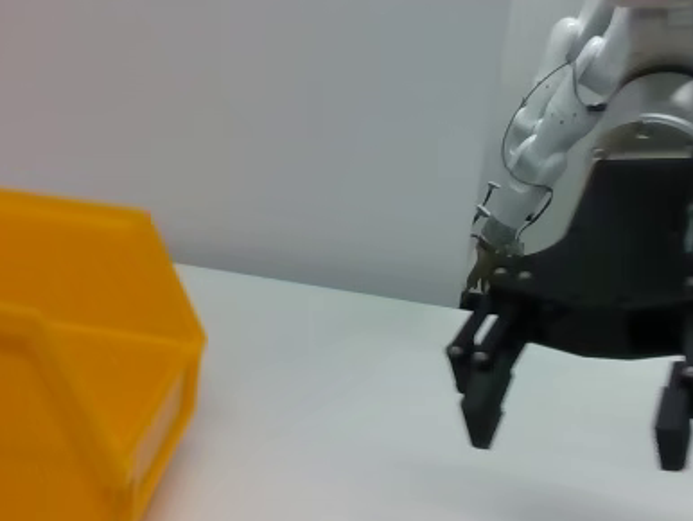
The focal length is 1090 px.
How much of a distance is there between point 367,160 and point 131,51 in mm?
190

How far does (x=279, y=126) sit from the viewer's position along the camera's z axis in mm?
814

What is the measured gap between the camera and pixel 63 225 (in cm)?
51.2

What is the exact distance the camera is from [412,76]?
31.52 inches

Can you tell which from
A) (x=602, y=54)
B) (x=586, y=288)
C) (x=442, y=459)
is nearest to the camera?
(x=586, y=288)

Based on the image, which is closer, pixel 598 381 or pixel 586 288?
pixel 586 288

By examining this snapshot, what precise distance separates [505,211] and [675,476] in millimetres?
1455

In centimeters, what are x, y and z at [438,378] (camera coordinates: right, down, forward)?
(5.7, 7.3, 67.4)

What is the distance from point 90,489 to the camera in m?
0.42

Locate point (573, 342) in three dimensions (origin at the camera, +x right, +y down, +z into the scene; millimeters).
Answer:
(93, 34, 448)

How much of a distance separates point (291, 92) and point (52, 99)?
17.6cm

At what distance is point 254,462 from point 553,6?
2.16 meters

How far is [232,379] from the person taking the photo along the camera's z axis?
638 millimetres

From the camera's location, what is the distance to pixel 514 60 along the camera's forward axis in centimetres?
258.3

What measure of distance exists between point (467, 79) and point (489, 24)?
43 millimetres

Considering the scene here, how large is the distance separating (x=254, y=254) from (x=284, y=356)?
181mm

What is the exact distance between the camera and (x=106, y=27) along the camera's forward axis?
79.5 cm

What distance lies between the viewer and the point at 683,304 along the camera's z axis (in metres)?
0.42

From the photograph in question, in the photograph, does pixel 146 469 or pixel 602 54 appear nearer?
pixel 146 469

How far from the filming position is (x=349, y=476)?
54.9 cm

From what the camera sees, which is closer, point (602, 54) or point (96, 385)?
point (96, 385)

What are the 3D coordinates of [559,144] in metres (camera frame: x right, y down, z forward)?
(0.376, -0.205, 1.924)

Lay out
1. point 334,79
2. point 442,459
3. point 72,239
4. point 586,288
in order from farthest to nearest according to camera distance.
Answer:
point 334,79
point 442,459
point 72,239
point 586,288
